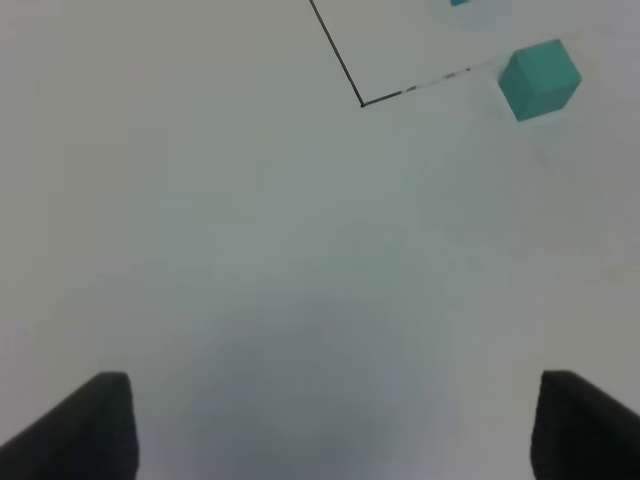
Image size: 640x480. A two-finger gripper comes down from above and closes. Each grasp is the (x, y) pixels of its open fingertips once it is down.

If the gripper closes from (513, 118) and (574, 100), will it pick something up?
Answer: Yes

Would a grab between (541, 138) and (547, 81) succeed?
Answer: No

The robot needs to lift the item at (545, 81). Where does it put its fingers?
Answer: [[489, 107], [585, 85]]

